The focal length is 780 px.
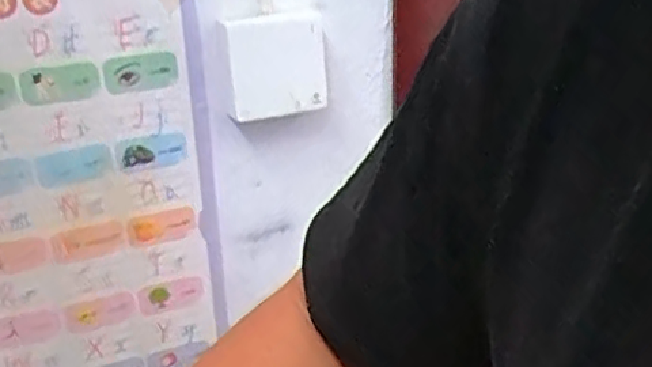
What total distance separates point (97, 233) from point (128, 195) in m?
0.043

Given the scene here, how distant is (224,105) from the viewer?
0.693 metres

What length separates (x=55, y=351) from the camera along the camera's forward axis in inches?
27.56

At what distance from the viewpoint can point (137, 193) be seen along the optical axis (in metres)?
0.692

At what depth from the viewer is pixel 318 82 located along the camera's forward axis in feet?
2.258

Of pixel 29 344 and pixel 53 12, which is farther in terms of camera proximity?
pixel 29 344

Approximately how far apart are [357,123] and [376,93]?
1.35 inches

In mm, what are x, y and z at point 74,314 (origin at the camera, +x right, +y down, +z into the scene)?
(-226, 118, 694)

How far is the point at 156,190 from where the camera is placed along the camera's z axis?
2.293 feet

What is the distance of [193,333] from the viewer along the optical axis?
75.5 cm

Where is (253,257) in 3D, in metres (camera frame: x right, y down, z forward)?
(-0.070, 0.071, 0.747)

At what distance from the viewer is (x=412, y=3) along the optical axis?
2.321ft

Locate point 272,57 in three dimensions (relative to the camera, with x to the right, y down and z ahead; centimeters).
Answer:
(-4.6, -10.8, 66.8)

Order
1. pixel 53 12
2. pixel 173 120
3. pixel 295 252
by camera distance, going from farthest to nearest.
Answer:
pixel 295 252, pixel 173 120, pixel 53 12

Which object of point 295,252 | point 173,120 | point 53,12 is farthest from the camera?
point 295,252

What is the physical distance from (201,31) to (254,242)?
20.5cm

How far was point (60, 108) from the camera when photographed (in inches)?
25.06

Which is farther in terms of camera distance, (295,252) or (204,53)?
(295,252)

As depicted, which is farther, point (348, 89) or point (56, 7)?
point (348, 89)

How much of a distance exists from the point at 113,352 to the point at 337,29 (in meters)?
0.363

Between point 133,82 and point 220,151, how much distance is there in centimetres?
9.8

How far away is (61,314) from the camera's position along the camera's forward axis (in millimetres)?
689

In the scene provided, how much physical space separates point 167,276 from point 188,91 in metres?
0.173
